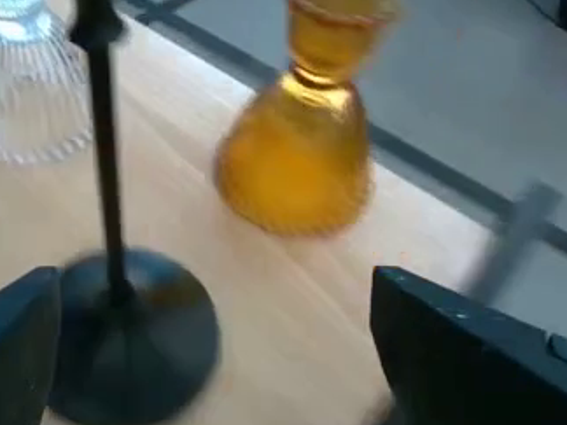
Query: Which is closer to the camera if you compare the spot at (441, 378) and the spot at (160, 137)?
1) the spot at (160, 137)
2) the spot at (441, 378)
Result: 2)
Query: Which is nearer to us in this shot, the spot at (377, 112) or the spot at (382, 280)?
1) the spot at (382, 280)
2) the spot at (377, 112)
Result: 1)
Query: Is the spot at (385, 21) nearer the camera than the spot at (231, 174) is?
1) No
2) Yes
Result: 2)
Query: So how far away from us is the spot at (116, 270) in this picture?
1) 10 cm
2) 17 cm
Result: 2)
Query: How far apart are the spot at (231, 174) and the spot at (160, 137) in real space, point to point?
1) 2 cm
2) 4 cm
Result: 2)
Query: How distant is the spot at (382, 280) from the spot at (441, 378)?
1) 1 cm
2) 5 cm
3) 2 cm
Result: 3)
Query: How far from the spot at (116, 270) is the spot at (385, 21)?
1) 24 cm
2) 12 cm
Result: 2)
